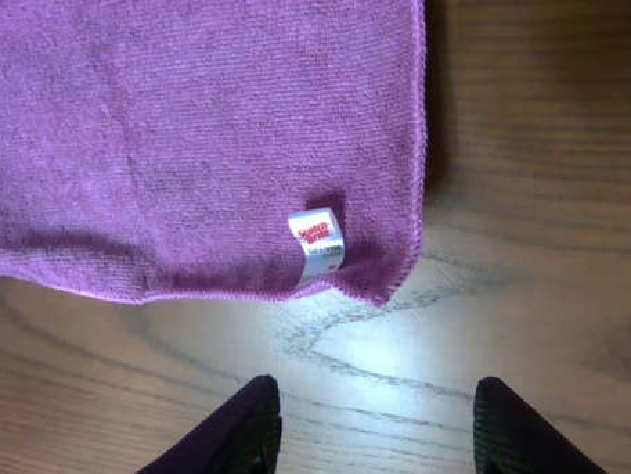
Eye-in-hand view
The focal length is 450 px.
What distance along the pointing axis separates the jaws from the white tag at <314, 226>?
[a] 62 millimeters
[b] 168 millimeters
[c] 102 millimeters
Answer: c
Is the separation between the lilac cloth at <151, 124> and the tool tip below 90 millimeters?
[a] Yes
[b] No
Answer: b
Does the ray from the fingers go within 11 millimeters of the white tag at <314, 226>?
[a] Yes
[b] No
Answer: b
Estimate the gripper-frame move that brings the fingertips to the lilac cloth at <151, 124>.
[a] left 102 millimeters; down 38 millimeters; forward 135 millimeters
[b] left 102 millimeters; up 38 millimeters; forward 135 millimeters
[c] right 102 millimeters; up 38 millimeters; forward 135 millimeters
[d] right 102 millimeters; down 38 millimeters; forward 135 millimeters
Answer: b
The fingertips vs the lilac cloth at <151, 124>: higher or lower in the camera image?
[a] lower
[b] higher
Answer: a
